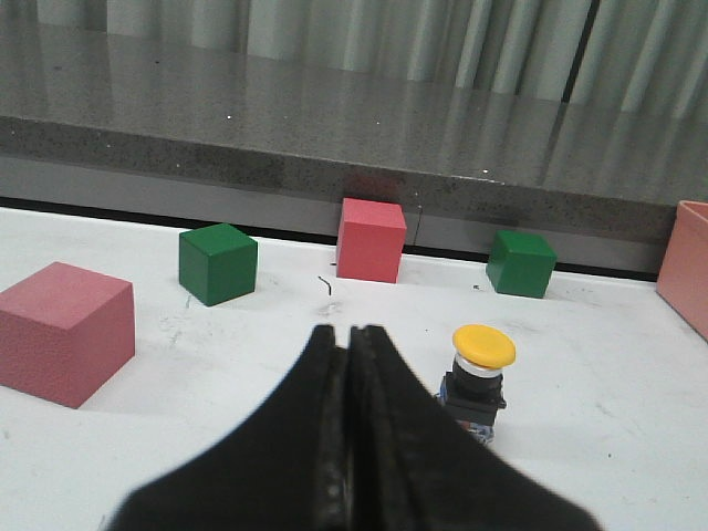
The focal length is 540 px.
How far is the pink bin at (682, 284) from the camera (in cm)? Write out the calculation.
Real size: about 11.4 cm
Opposite edges: (682, 201), (682, 315)
Size in the image = 315 - 201 = 114 px
Distance = focal length * real size / size in the image = 540 * 11.4 / 114 = 54.0 cm
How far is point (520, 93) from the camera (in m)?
1.199
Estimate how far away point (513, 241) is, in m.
0.541
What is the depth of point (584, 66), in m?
1.146
